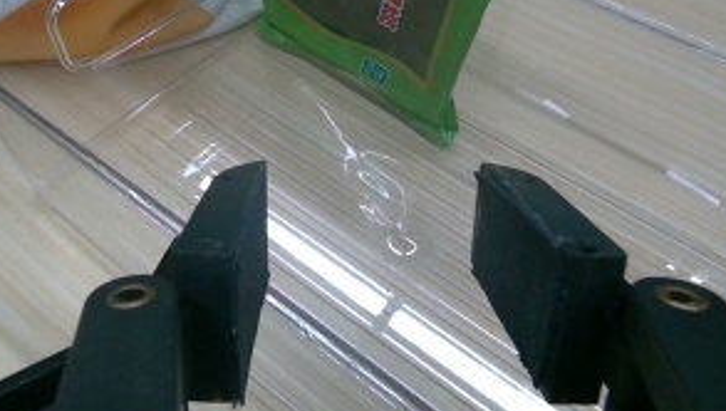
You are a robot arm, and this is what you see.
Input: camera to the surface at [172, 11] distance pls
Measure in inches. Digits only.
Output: 9.4
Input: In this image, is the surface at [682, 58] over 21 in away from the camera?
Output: no
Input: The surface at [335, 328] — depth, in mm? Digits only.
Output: 189
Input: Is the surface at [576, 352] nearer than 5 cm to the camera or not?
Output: no
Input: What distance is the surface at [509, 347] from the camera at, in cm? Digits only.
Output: 19.4
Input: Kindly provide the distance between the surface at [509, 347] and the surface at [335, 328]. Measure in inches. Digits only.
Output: 2.4
